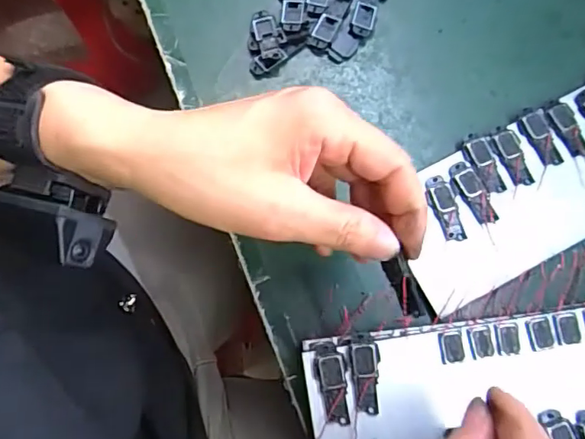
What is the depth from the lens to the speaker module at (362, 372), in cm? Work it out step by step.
Opposite edges: (361, 338), (371, 415)
Actual span across the line of sight ~ 4.0 cm
Apparent span = sqrt((371 - 361)**2 + (415 - 338)**2) = 78 px
Focal length ~ 520 px
Depth = focal length * actual span / apparent span = 520 * 4.0 / 78 = 26.7 cm
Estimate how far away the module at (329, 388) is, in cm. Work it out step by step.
Opposite edges: (327, 341), (334, 422)
Actual span across the line of sight ~ 4.2 cm
Apparent span = sqrt((334 - 327)**2 + (422 - 341)**2) = 81 px
Depth = focal length * actual span / apparent span = 520 * 4.2 / 81 = 27.0 cm
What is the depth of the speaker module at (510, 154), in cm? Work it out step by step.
Opposite edges: (501, 129), (526, 185)
Actual span across the line of sight ~ 3.6 cm
Apparent span = sqrt((526 - 501)**2 + (185 - 129)**2) = 61 px
Depth = focal length * actual span / apparent span = 520 * 3.6 / 61 = 30.7 cm
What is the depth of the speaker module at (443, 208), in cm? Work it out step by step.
Opposite edges: (432, 176), (457, 241)
Actual span across the line of sight ~ 4.0 cm
Apparent span = sqrt((457 - 432)**2 + (241 - 176)**2) = 70 px
Depth = focal length * actual span / apparent span = 520 * 4.0 / 70 = 29.7 cm
